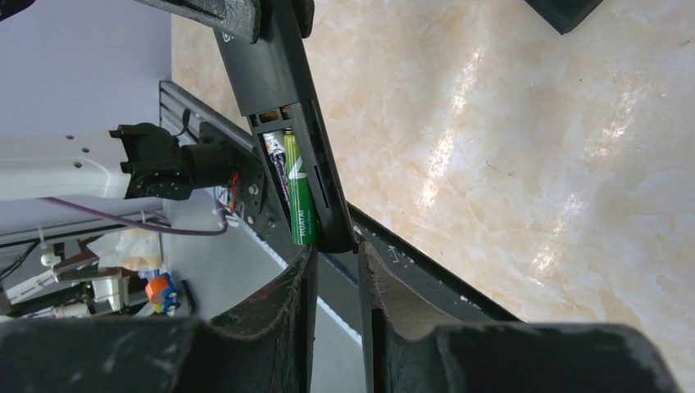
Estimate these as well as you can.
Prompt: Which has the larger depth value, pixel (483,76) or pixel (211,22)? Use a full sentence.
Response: In terms of distance to the camera, between pixel (483,76) and pixel (211,22) the larger belongs to pixel (483,76).

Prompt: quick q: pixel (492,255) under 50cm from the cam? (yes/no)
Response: Yes

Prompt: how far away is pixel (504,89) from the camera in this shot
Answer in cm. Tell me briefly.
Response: The camera sees pixel (504,89) at a depth of 23.3cm.

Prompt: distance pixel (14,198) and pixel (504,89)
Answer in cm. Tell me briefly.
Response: The Euclidean distance from pixel (14,198) to pixel (504,89) measures 45.1cm.

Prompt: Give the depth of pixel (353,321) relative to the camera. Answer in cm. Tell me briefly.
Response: Measured from the camera, pixel (353,321) is 37.5cm away.

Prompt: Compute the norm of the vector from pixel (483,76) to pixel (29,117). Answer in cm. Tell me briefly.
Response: The Euclidean distance from pixel (483,76) to pixel (29,117) measures 71.4cm.

